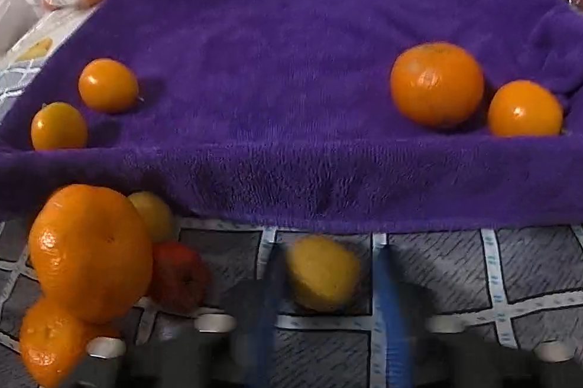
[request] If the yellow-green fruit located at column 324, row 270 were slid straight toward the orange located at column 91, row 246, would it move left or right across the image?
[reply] left
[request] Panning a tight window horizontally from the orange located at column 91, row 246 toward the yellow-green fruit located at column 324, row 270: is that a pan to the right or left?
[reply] right
